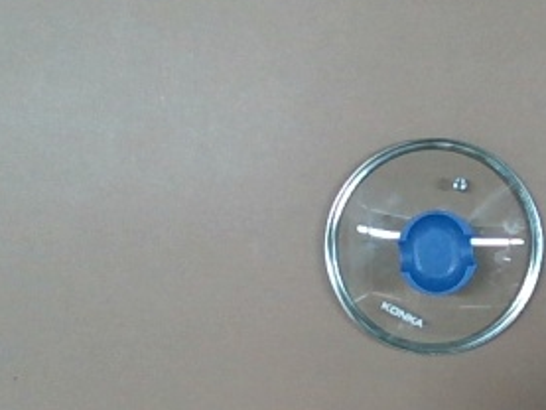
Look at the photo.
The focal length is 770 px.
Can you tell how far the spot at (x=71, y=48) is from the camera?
64.5 centimetres.
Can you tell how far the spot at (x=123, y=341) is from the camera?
64.1 centimetres.
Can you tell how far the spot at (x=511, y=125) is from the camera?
59.5 centimetres.
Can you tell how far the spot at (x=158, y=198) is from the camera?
63.6 centimetres.
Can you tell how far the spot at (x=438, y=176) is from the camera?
60.2 centimetres.
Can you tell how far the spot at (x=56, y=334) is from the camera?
64.9 centimetres.
